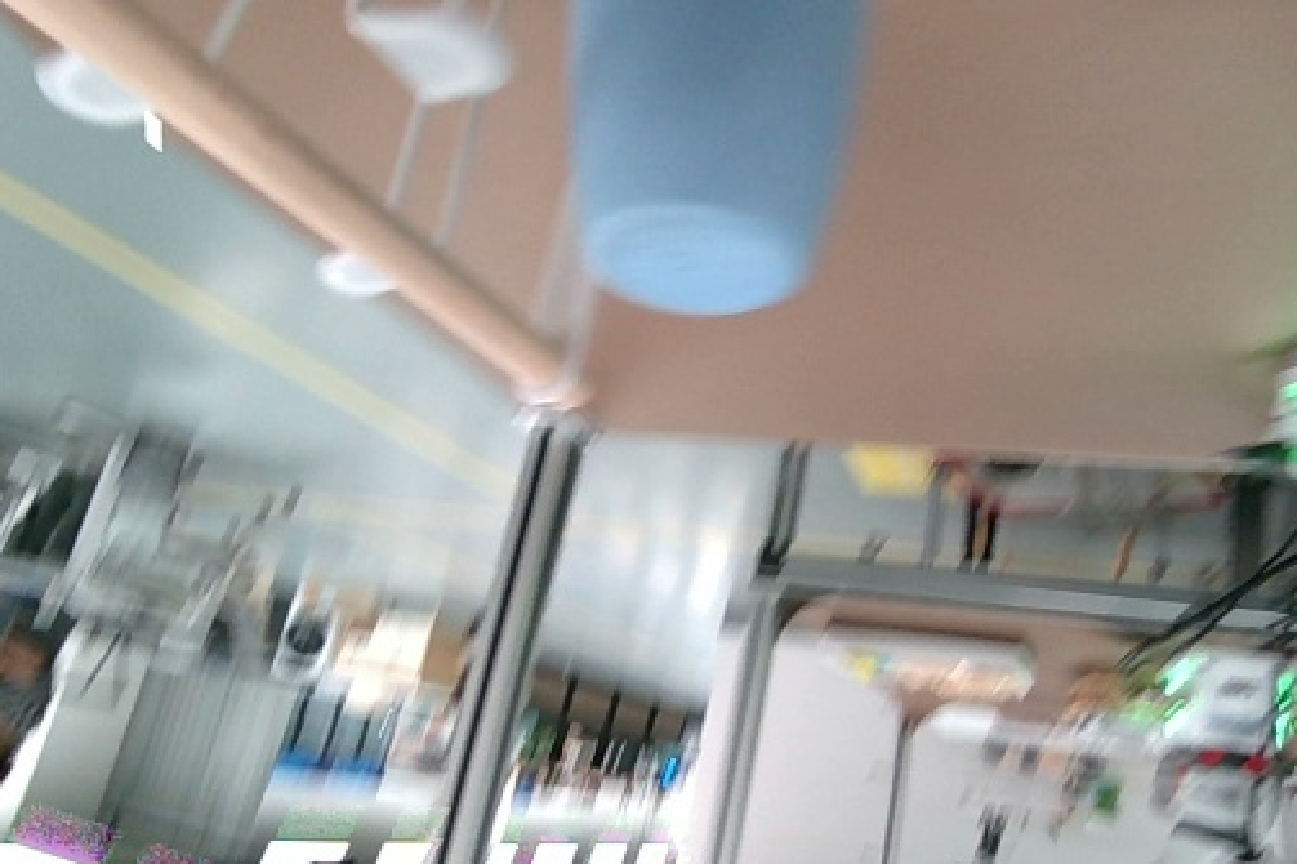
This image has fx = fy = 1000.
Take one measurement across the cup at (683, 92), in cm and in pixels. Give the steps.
Actual size ≈ 7.0 cm
Edge pixels: (574, 88), (855, 99)
Size in the image = √((855 − 574)² + (99 − 88)²) = 281 px
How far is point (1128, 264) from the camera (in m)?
0.475
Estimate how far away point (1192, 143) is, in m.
0.387
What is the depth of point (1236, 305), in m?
0.494
